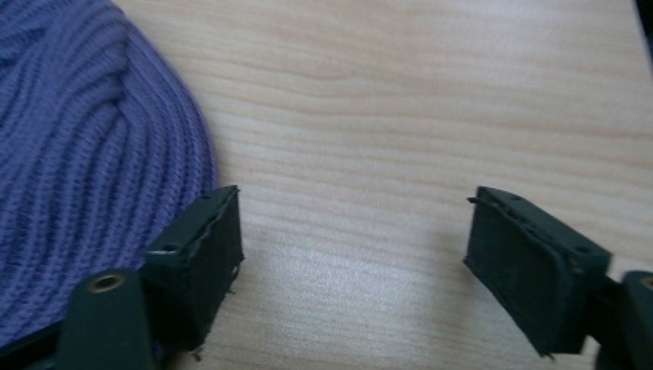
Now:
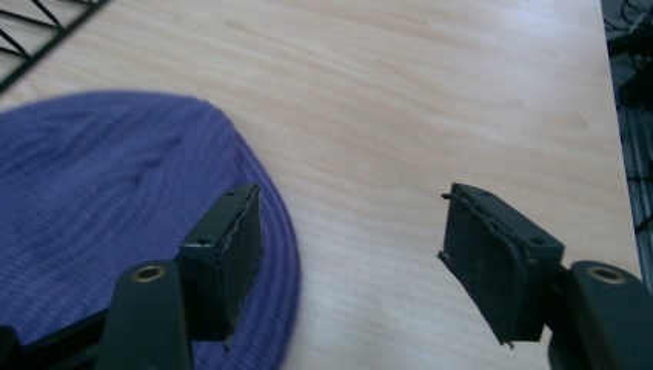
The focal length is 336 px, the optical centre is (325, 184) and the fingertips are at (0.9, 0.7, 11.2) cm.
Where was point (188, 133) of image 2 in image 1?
[54, 21]
